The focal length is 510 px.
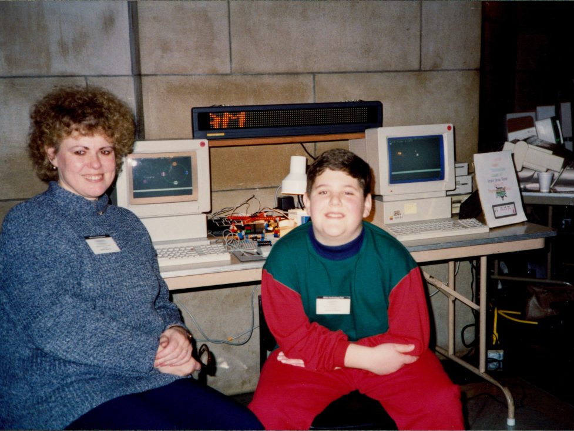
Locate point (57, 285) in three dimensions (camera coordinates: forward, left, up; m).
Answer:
(1.60, 0.72, -0.22)

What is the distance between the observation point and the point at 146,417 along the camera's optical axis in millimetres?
1535

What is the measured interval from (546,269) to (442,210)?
1227mm

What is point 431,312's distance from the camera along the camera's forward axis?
348 cm

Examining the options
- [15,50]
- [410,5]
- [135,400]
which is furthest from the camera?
[410,5]

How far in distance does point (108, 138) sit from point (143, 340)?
0.74 metres

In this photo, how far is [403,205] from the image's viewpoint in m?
2.89

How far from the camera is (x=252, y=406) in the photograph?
176 centimetres

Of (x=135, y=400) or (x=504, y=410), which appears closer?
(x=135, y=400)

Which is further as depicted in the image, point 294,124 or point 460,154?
point 460,154

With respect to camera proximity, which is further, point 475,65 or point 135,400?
point 475,65

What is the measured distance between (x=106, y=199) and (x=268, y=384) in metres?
0.90

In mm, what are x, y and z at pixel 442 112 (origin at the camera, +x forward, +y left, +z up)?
(3399, -1038, 688)

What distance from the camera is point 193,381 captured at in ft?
5.96

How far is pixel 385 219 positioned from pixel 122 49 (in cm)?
175

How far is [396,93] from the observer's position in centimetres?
329

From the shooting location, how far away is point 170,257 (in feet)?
7.63

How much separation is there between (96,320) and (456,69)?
110 inches

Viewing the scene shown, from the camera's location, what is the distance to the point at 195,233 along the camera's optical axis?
267 cm

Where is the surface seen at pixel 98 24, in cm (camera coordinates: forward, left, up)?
(279, 103, 104)

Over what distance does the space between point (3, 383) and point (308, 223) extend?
1173mm

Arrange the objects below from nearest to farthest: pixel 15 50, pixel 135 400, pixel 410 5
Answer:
pixel 135 400
pixel 15 50
pixel 410 5

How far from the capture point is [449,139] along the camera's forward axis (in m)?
2.91
